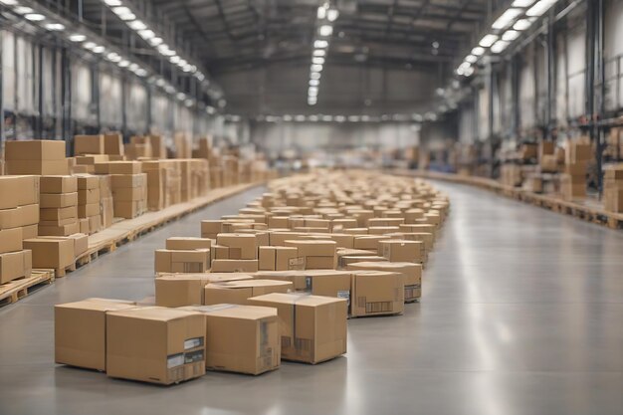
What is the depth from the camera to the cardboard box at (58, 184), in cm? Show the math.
Opposite edges: (39, 185), (77, 184)
Actual size across the view: about 36.5 cm
Size in pixels = sqrt((77 - 39)^2 + (185 - 184)^2) = 38 px
Focal length: about 890 px
Distance from the camera = focal length * actual size / size in pixels = 890 * 36.5 / 38 = 854.9 cm
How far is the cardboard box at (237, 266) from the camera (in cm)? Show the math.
Opposite edges: (211, 266), (258, 266)
Actual size across the view: about 38.1 cm
Size in pixels = 258 - 211 = 47 px
Distance from the camera = focal length * actual size / size in pixels = 890 * 38.1 / 47 = 721.5 cm
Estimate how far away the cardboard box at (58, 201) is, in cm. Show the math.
Opposite edges: (39, 201), (77, 199)
Actual size across the view: about 36.8 cm
Size in pixels = sqrt((77 - 39)^2 + (201 - 199)^2) = 38 px
Distance from the camera = focal length * actual size / size in pixels = 890 * 36.8 / 38 = 861.9 cm
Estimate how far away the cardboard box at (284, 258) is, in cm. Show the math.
Opposite edges: (258, 259), (304, 259)
Actual size across the view: about 37.7 cm
Size in pixels = 304 - 258 = 46 px
Distance from the camera = focal length * actual size / size in pixels = 890 * 37.7 / 46 = 729.4 cm
